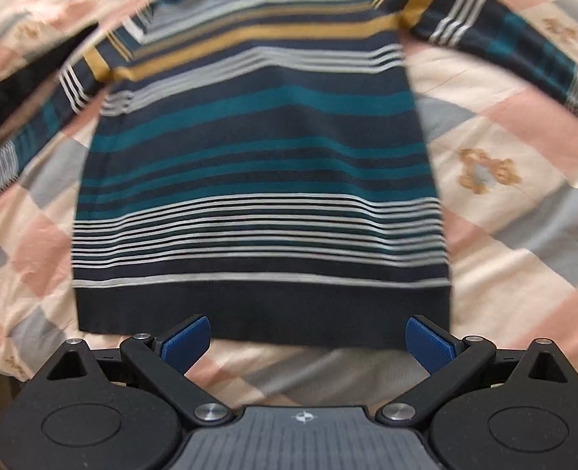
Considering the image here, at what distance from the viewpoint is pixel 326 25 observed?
14.55 inches

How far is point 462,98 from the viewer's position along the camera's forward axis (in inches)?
12.37

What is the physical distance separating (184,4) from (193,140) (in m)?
0.352

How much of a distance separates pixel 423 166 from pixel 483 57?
214mm

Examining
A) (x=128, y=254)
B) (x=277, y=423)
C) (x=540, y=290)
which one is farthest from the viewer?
(x=128, y=254)

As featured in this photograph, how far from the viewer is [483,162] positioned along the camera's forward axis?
29.3cm

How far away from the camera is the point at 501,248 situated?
275 millimetres

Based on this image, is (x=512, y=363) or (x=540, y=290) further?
(x=540, y=290)

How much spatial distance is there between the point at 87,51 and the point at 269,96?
0.476m

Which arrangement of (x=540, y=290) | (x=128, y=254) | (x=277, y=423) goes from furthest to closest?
(x=128, y=254)
(x=540, y=290)
(x=277, y=423)

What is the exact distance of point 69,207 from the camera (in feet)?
1.257

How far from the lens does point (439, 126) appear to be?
0.311 metres

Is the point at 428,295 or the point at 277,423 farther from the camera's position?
the point at 428,295

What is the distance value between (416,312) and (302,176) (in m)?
0.172

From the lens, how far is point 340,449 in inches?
1.81

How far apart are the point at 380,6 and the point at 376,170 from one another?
0.283 metres

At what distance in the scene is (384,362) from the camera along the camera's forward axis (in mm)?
274

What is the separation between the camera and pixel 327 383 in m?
0.280

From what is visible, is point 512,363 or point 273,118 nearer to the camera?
point 512,363

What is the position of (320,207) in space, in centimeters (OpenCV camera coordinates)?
(3.0, -2.7, 30.5)

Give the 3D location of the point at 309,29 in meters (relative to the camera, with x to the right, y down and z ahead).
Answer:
(0.024, -0.285, 0.372)

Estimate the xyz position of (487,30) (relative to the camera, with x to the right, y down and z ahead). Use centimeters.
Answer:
(28.1, -30.4, 32.1)

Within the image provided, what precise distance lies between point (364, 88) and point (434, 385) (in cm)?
34.2
